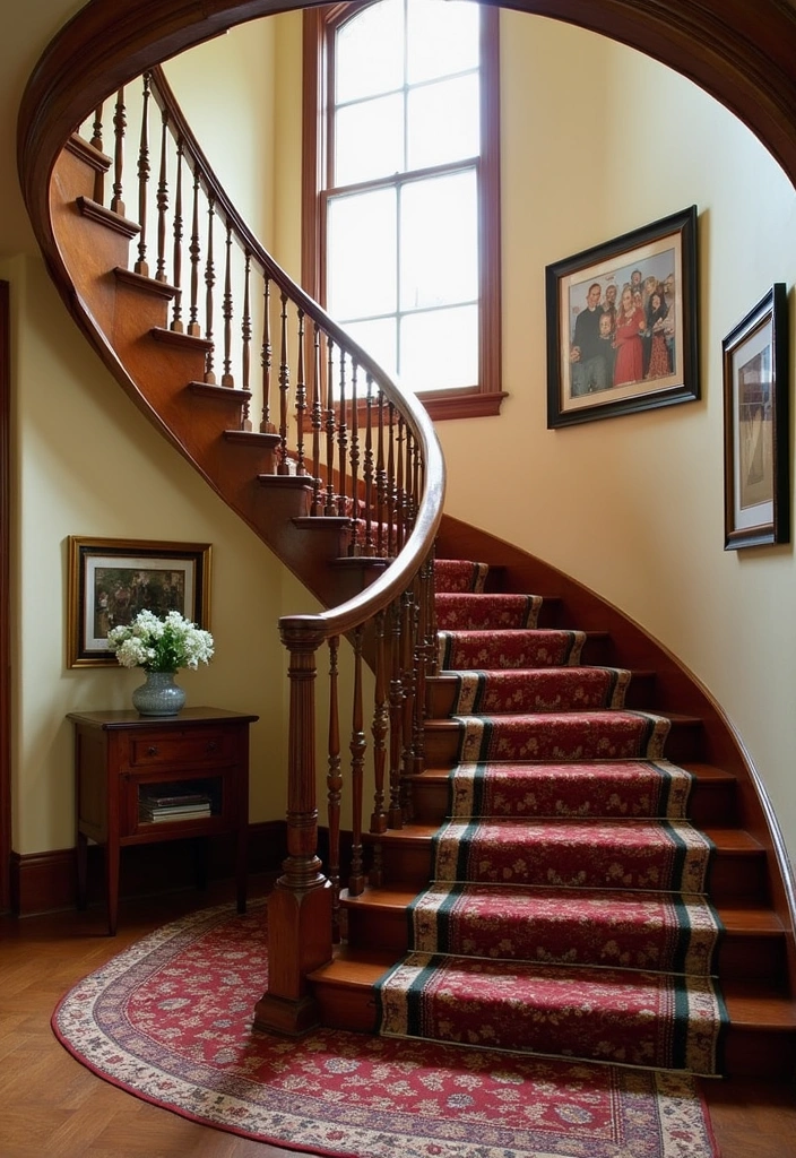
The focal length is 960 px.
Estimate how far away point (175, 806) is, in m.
3.725
